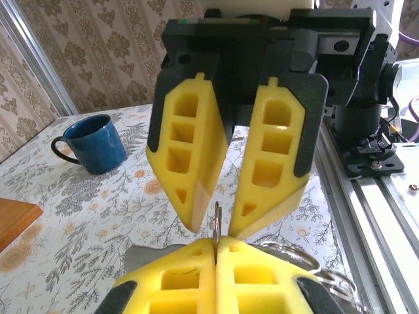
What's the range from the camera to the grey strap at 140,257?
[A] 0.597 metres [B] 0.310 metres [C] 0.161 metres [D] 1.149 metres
[B] 0.310 metres
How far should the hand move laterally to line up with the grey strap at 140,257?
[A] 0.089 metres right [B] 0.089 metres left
[B] 0.089 metres left
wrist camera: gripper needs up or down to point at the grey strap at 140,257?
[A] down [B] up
[A] down
